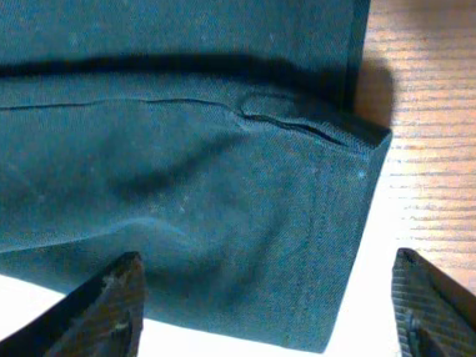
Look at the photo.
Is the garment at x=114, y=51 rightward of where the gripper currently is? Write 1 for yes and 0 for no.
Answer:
0
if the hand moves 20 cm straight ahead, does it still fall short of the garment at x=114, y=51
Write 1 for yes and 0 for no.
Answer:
0
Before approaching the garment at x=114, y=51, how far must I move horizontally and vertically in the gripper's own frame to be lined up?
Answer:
6.1 cm left, 3.4 cm up
